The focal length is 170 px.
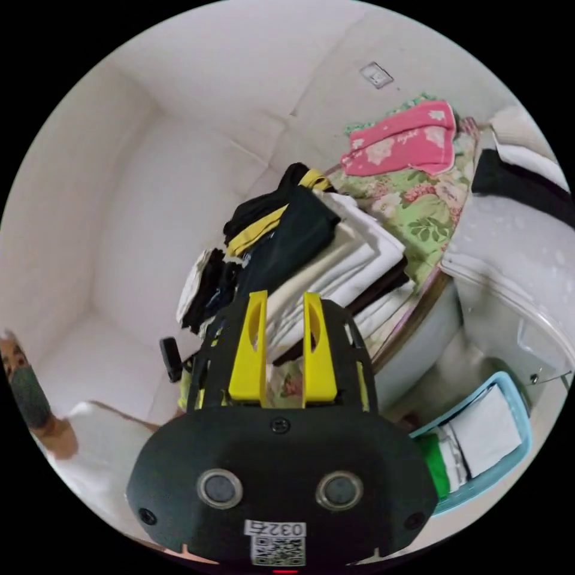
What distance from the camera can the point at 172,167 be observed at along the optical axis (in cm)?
125.7

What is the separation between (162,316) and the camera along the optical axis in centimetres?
179.7

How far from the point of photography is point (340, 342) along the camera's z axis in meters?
0.08

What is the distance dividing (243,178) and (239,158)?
0.24m

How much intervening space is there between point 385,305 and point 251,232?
1.236 feet

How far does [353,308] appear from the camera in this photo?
0.27 metres

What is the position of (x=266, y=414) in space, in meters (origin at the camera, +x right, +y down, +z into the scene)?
(-0.007, 0.040, 0.046)

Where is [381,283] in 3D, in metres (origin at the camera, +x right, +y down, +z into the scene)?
(0.149, -0.015, 0.242)

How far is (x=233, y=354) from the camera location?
7.2 cm

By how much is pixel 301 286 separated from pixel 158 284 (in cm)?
212.8

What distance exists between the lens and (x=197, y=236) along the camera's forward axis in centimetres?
161.4

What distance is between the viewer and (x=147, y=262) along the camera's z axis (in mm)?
1546

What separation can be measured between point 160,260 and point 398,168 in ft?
7.13

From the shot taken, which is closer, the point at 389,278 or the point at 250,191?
the point at 389,278

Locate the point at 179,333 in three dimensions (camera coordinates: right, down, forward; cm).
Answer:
(-142.8, 53.2, 191.7)

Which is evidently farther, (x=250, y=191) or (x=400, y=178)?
(x=250, y=191)

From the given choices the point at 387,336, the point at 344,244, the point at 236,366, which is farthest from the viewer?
the point at 387,336

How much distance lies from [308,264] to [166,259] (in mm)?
1999

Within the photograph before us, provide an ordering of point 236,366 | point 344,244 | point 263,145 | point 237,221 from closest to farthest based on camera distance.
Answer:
1. point 236,366
2. point 344,244
3. point 237,221
4. point 263,145

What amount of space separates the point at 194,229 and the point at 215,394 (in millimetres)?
1946

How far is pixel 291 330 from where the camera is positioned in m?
0.29

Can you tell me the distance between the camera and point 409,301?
10.63 inches

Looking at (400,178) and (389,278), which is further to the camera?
(400,178)
